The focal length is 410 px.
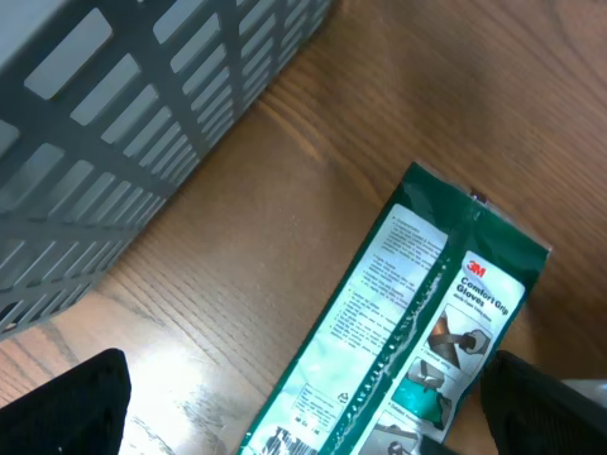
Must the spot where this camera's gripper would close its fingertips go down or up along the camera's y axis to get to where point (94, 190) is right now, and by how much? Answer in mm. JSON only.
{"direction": "up", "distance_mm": 50}

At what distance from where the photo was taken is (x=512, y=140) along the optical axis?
35.7cm

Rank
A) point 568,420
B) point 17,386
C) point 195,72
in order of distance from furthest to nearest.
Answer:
1. point 17,386
2. point 195,72
3. point 568,420

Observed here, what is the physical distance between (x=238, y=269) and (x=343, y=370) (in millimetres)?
115

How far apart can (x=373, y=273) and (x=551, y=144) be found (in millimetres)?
198

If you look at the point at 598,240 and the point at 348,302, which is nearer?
the point at 348,302

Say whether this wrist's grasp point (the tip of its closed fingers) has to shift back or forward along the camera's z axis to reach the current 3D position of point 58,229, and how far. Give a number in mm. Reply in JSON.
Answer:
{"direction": "forward", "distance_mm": 76}

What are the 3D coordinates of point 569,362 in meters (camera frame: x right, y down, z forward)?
(0.223, 0.113, 0.340)

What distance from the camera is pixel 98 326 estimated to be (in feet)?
1.060

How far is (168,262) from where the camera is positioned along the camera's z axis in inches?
13.03

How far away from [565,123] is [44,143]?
0.398m

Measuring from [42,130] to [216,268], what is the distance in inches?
8.95

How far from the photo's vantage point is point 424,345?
0.320 meters

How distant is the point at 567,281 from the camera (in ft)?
1.139

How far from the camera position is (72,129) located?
125 mm

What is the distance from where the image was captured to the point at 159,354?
324 mm

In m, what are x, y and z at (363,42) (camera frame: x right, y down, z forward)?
(0.052, -0.162, 0.359)

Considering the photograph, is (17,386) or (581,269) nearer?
(17,386)

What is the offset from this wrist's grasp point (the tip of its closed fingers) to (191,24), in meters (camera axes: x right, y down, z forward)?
(-0.037, -0.104, 0.045)

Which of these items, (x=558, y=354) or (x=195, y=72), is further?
(x=558, y=354)

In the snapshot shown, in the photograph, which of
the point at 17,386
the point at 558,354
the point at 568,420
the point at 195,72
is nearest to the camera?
the point at 568,420

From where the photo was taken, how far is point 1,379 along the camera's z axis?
316mm

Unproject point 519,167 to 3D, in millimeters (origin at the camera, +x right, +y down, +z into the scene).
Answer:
(187, -52, 355)

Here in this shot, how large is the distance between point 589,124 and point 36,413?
1.438 ft

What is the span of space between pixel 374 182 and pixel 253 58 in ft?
0.526

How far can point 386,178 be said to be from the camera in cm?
34.7

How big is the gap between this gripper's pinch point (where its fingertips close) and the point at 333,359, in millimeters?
235
